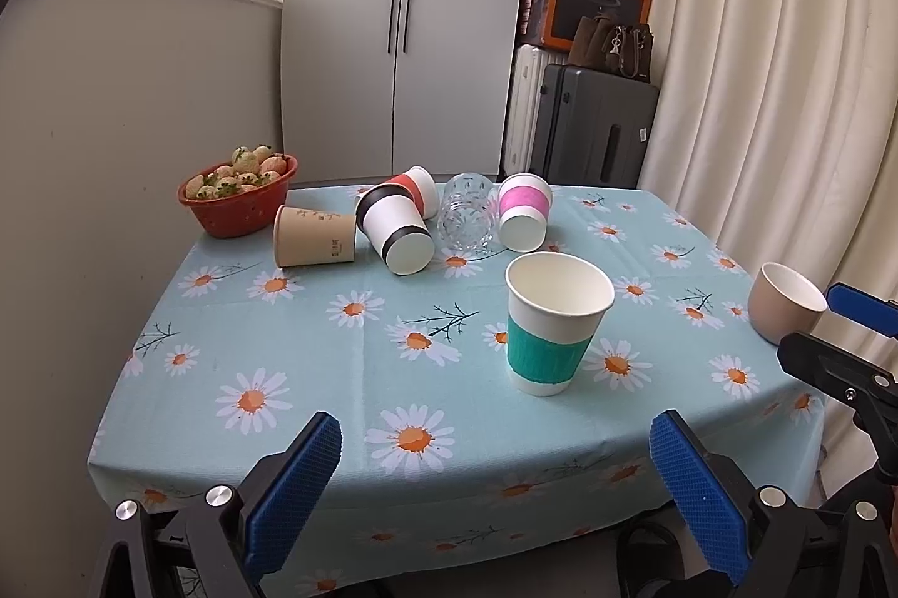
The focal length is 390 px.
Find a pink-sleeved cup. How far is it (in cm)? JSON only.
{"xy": [525, 212], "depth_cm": 43.6}
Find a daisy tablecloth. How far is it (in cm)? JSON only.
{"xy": [309, 366], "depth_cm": 28.7}
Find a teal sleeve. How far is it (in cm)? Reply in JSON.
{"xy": [549, 355], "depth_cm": 26.2}
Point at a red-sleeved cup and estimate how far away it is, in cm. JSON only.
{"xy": [413, 187], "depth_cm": 45.5}
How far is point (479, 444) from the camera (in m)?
0.25
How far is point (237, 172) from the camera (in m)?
0.44
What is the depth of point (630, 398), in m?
0.30
